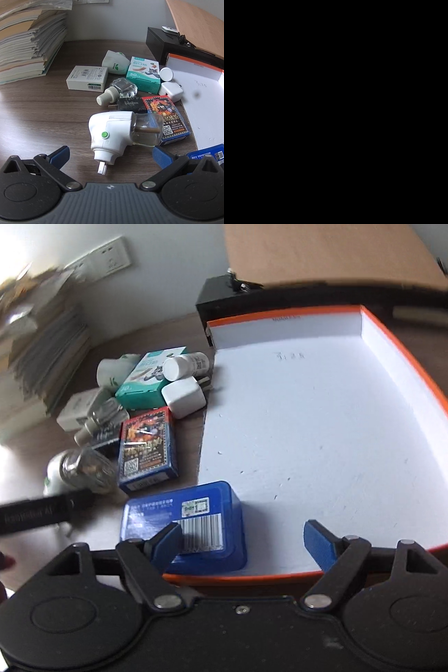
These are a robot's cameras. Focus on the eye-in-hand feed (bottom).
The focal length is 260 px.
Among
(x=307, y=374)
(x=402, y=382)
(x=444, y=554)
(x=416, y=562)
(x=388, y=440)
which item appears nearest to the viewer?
(x=416, y=562)

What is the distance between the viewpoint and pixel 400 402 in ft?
0.74

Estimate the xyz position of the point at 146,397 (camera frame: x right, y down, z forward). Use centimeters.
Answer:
(-9.4, -6.2, 30.0)

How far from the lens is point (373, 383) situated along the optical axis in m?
0.25

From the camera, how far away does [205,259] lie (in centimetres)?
44.0

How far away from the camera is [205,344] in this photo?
396 millimetres

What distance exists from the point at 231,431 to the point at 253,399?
0.05 metres

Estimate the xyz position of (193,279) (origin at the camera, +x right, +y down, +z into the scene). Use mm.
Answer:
(-74, -371, 477)

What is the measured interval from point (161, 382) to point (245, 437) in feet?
0.42

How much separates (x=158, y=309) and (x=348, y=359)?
44.9 centimetres

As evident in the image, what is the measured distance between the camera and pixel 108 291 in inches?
19.04

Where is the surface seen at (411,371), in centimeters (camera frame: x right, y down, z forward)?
(18.8, -8.2, 20.2)

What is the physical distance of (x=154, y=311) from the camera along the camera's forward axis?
0.53 metres

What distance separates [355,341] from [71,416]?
418mm

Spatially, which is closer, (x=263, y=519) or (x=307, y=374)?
(x=263, y=519)

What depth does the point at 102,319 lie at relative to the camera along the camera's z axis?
53.9cm

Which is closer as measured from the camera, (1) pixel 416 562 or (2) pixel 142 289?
(1) pixel 416 562

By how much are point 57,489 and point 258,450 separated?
20.1cm

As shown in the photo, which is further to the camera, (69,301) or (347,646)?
(69,301)

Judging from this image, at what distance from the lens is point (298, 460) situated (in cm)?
21.3

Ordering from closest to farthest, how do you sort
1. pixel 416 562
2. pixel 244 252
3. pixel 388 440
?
pixel 416 562, pixel 388 440, pixel 244 252

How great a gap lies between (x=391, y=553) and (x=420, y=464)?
153 mm

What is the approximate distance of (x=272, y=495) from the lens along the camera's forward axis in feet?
0.65
